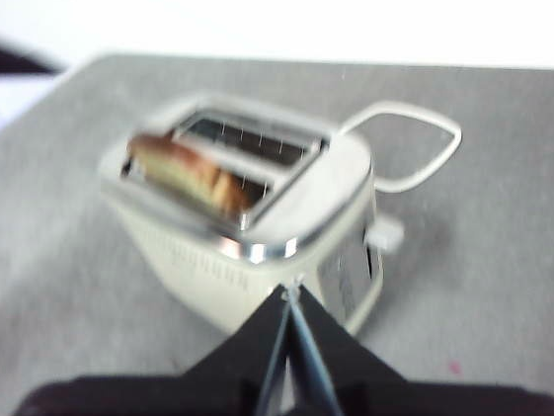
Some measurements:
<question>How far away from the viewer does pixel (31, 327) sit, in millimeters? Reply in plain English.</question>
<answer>Pixel (31, 327) sits about 550 millimeters away.</answer>
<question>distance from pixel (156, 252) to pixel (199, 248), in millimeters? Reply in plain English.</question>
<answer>About 109 millimeters.</answer>
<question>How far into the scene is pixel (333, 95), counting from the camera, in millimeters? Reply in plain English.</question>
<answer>763 millimeters, roughly.</answer>
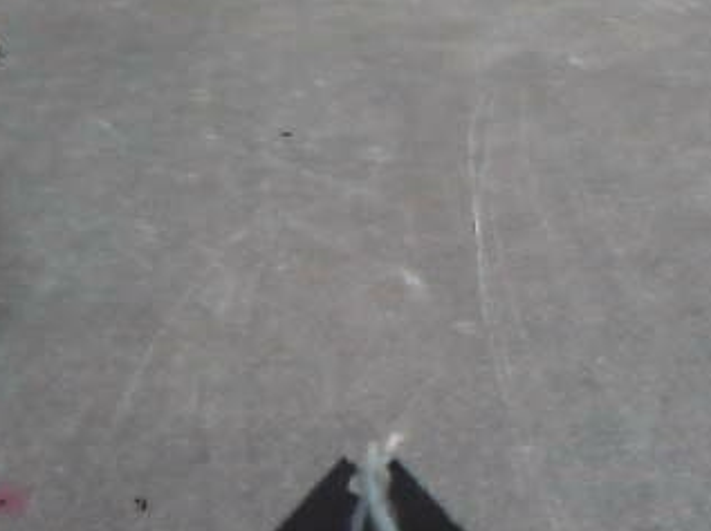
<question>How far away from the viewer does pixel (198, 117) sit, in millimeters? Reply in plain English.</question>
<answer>Pixel (198, 117) sits about 500 millimeters away.</answer>
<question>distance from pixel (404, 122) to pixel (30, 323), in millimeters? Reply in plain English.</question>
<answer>About 238 millimeters.</answer>
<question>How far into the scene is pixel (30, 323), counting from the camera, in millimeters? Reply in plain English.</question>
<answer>346 millimeters, roughly.</answer>
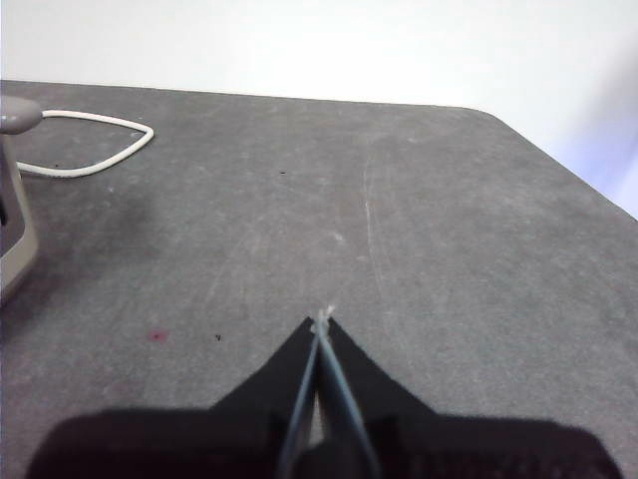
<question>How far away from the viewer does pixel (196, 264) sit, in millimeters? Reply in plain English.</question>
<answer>Pixel (196, 264) sits about 338 millimeters away.</answer>
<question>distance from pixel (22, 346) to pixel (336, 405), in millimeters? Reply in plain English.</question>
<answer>About 240 millimeters.</answer>
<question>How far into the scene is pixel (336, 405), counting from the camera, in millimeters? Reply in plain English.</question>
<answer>97 millimeters, roughly.</answer>
